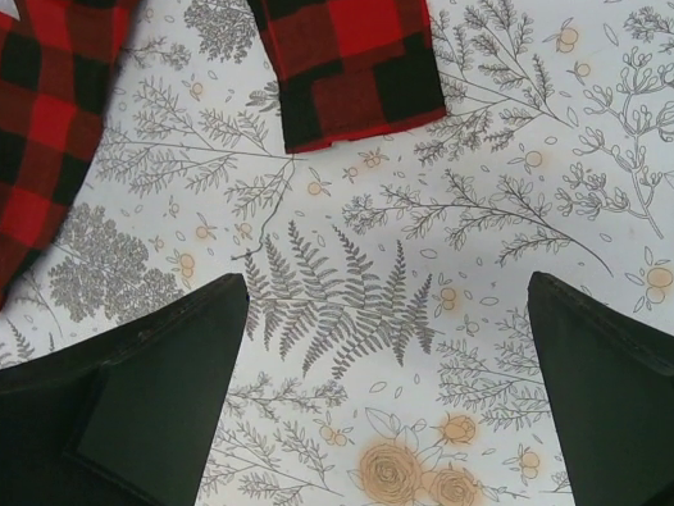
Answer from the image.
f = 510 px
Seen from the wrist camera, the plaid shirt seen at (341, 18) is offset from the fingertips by 3.0 centimeters to the left.
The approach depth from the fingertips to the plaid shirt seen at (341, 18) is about 20.6 centimeters.
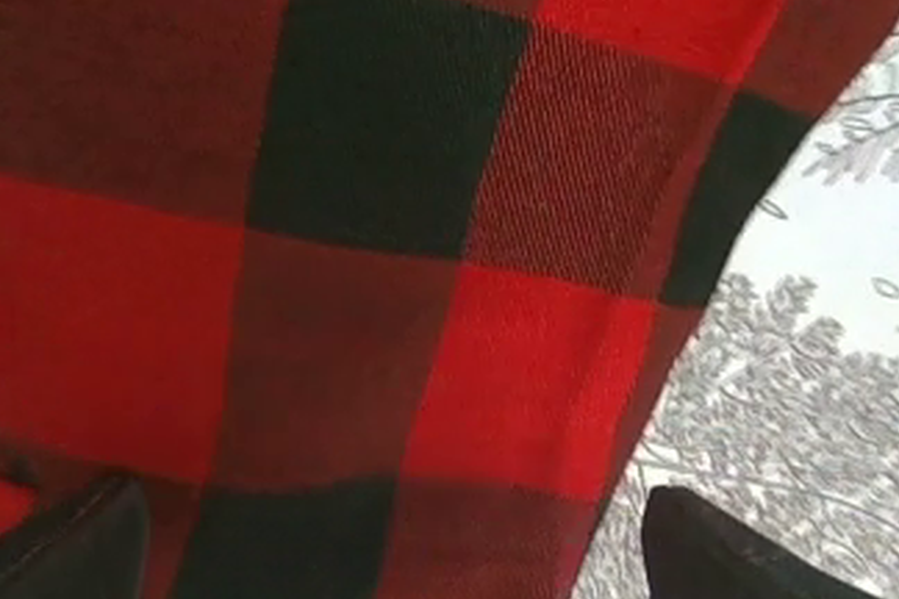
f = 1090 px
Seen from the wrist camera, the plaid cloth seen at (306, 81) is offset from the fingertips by 1.2 centimeters to the left.
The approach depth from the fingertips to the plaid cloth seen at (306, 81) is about 4.4 centimeters.
